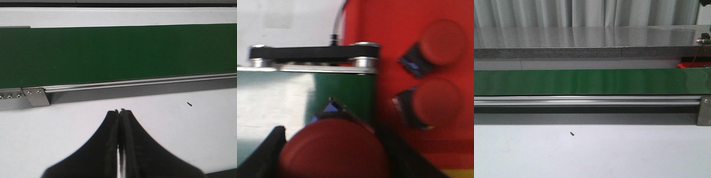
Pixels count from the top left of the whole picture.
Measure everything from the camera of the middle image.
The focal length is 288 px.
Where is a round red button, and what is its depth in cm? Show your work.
Position in the image: (332, 168)
Edges: (280, 156), (387, 156)
Apparent size = 387 − 280 = 107 px
Physical size ≈ 3.3 cm
Distance from the camera = focal length × physical size ÷ apparent size = 288 × 3.3 ÷ 107 = 8.9 cm
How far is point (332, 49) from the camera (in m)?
0.244
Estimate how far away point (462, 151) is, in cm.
26.5
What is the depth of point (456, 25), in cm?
23.6
